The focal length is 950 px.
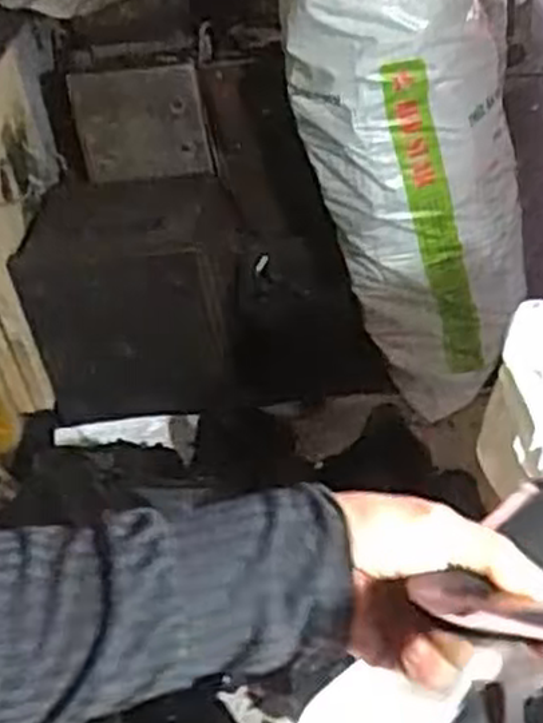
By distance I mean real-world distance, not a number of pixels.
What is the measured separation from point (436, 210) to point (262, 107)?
45.3 centimetres

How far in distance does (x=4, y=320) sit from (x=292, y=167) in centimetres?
65.1

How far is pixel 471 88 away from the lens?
1563 millimetres

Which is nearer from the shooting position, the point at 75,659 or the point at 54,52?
the point at 75,659

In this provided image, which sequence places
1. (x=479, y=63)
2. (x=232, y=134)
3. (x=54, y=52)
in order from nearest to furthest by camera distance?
(x=479, y=63)
(x=232, y=134)
(x=54, y=52)

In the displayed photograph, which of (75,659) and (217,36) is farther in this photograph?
(217,36)

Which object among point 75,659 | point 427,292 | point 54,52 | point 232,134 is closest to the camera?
point 75,659

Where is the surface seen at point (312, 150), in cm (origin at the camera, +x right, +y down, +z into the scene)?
(7.4, -38.9, 172.5)

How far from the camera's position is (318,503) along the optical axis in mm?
462

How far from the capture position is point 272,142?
6.440 feet

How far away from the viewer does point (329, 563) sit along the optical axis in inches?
17.97

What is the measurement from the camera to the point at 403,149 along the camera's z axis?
1.616 m

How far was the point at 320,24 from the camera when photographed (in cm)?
149.8

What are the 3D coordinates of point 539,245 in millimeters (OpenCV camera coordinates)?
(689, -297, 2372)

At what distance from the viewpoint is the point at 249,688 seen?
1523mm

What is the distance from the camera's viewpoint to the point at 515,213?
1816 mm

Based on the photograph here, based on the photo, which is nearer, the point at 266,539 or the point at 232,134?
the point at 266,539

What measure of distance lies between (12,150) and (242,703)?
3.437 feet

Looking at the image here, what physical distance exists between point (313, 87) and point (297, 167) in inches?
16.34

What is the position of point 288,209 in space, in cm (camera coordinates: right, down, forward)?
(3.7, -34.2, 211.6)

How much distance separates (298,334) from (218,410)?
0.221 m

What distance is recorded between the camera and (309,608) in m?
0.456

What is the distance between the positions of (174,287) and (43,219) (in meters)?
0.286
